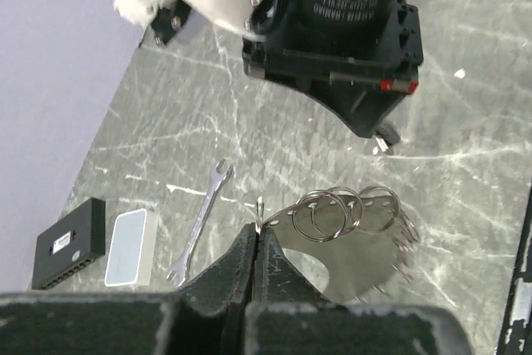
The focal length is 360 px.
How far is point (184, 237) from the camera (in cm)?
46.3
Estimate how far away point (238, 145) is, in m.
0.467
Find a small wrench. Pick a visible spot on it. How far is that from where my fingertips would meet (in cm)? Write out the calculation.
Where the fingertips would meet: pixel (260, 232), depth ≈ 14.9 cm
Small wrench: pixel (178, 270), depth ≈ 44.5 cm
Forward = object depth − fingertip depth = 44.5 − 14.9 = 29.6 cm
Right of the fingertips ≈ -11.6 cm
Down from the fingertips ≈ 8.2 cm
Total distance = √(forward² + right² + down²) = √(29.6² + (-11.6)² + 8.2²) = 32.8 cm
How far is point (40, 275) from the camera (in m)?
0.579
